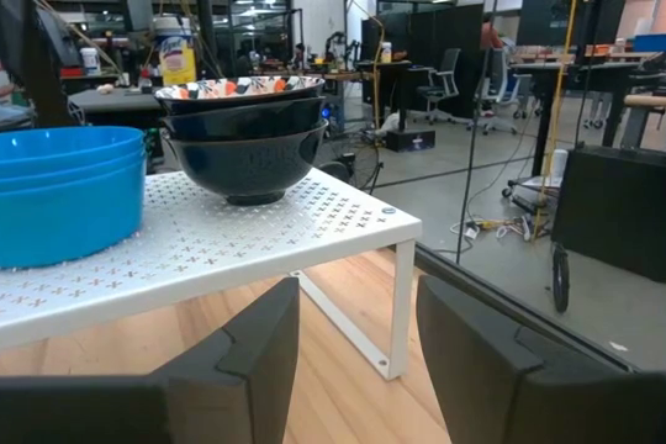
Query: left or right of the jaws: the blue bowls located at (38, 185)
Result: left
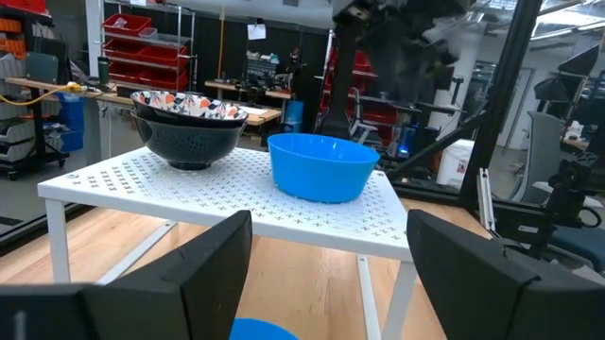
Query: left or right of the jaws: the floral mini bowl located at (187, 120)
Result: left
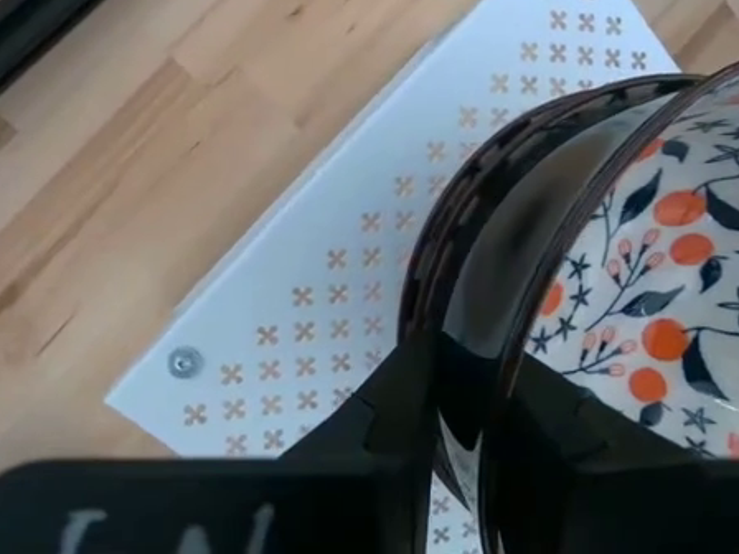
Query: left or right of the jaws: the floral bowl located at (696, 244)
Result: right
